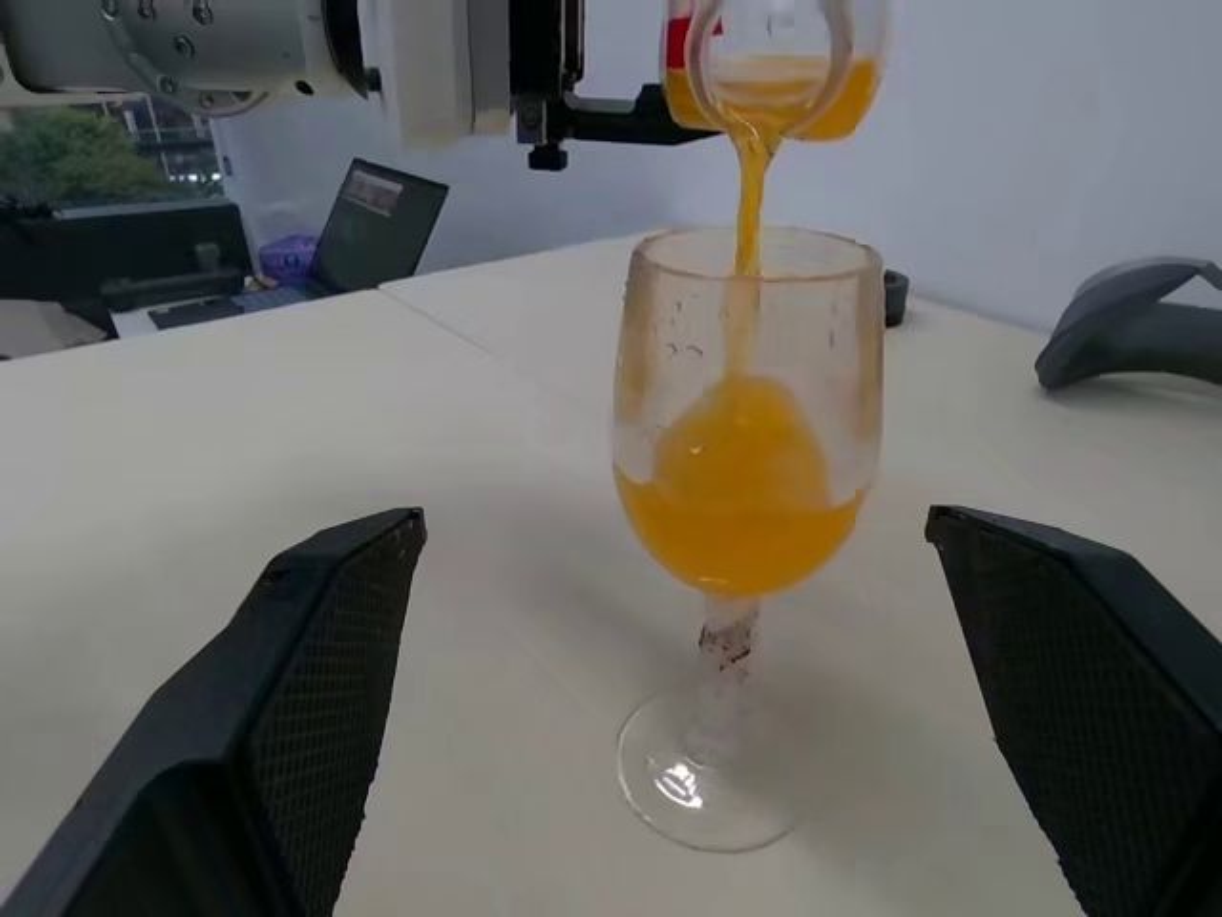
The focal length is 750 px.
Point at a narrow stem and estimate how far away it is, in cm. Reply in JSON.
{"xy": [728, 639], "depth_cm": 22.5}
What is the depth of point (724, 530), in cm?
18.5
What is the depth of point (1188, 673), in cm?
6.1
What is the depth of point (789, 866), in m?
0.22
